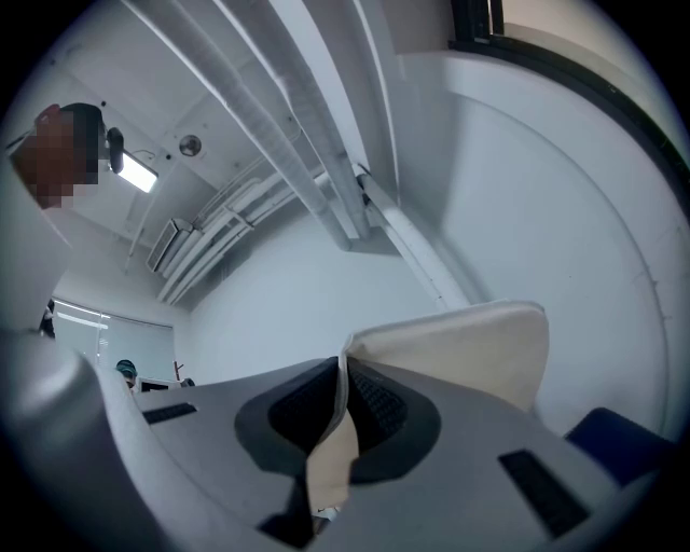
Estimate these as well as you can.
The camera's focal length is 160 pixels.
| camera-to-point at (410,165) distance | 66 centimeters. |
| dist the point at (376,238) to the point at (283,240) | 96 centimeters. |
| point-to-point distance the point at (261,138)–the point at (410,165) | 66 centimeters. |
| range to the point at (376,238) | 125 centimeters. |
